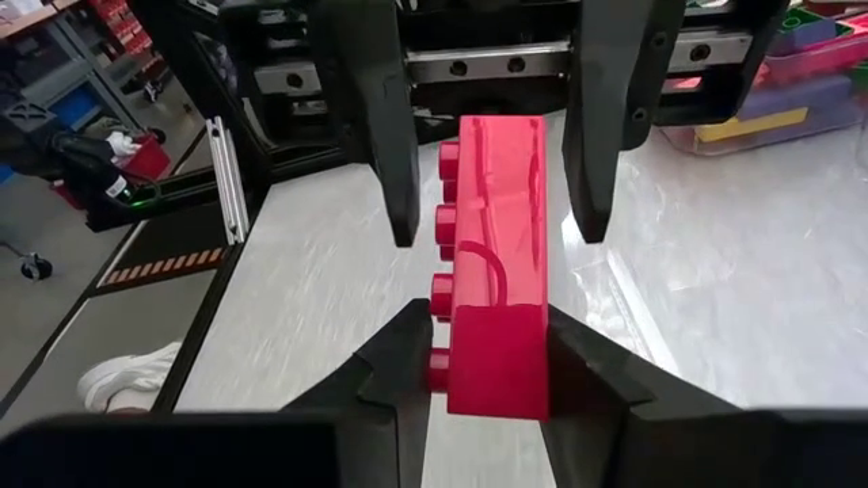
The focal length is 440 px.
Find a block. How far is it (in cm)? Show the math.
Location: (495, 232)
Opposite edges: (488, 115), (488, 416)
Size in pixels = 416 − 115 = 301 px
Real size ≈ 6.8 cm
Depth = focal length × real size ÷ size in pixels = 440 × 6.8 ÷ 301 = 9.9 cm
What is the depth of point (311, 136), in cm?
18.5
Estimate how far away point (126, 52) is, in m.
3.182
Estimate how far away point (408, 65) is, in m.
0.152
